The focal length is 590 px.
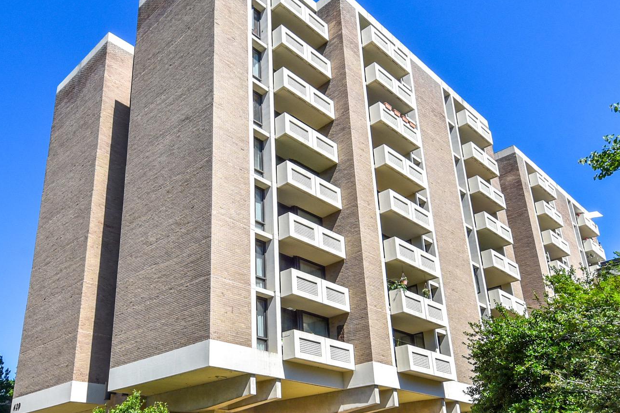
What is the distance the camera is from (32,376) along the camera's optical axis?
3221cm

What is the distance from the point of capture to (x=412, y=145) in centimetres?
3963

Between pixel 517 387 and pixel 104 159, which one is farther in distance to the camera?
pixel 104 159

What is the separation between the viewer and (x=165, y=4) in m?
35.2

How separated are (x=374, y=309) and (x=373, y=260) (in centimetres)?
283

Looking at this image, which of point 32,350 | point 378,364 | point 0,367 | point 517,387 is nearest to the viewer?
point 517,387

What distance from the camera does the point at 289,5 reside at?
35719 millimetres

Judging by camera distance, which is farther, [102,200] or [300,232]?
[102,200]

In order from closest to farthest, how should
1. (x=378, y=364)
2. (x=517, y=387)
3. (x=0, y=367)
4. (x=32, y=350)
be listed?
1. (x=517, y=387)
2. (x=378, y=364)
3. (x=32, y=350)
4. (x=0, y=367)

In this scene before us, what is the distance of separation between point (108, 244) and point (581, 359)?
2558 centimetres

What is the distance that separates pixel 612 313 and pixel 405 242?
54.0ft

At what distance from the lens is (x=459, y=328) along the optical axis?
35611 millimetres

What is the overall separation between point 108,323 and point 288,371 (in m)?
11.7

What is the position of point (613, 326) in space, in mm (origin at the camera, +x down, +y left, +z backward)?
(3377, -8493, -16611)

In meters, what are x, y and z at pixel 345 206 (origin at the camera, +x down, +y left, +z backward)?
(0.01, -1.90, -32.23)

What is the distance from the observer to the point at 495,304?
41222mm

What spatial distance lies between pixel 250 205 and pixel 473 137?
1125 inches

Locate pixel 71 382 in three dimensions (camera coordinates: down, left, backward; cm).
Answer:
(897, 1217, -2896)

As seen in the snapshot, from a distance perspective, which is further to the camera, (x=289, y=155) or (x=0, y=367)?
(x=0, y=367)

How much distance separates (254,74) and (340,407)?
18068mm

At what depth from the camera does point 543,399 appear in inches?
722

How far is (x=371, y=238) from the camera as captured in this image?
3156 cm

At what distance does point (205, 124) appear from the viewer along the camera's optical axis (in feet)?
92.6
